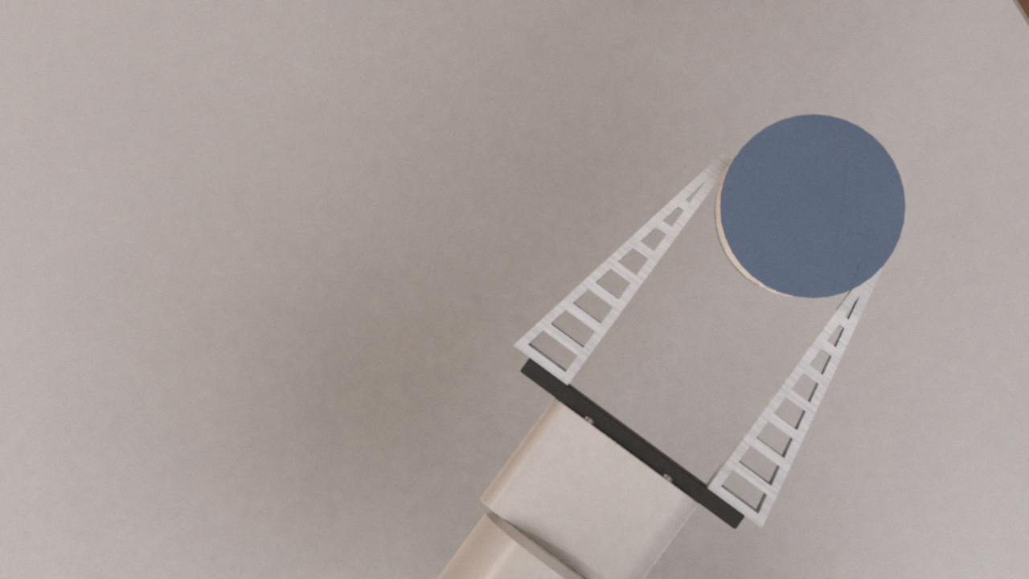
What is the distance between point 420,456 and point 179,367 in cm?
10.8

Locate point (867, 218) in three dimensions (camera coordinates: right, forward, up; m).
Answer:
(0.116, 1.118, 0.023)

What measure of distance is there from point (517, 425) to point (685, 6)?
0.189 m

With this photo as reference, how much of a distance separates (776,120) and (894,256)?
0.246ft

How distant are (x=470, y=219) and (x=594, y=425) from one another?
254mm

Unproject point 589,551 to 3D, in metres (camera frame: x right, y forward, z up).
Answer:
(0.026, 1.187, -0.091)

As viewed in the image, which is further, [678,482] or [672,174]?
[672,174]

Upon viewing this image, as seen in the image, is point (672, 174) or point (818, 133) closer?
point (818, 133)

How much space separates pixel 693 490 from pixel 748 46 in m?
0.296

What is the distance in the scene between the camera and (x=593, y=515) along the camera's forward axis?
1.187m

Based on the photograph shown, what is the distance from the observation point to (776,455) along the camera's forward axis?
1.187m

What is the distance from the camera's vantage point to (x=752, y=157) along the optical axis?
1119 mm

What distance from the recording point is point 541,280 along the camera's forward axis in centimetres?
142.4

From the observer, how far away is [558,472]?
1.187 metres

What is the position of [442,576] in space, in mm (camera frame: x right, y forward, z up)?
(-25, 1195, -101)

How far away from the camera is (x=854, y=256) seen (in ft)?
3.669

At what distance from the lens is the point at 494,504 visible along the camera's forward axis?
118.9cm

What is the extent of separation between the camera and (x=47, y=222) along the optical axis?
4.715 ft

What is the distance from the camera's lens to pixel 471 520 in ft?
4.652

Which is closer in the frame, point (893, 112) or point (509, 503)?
point (509, 503)
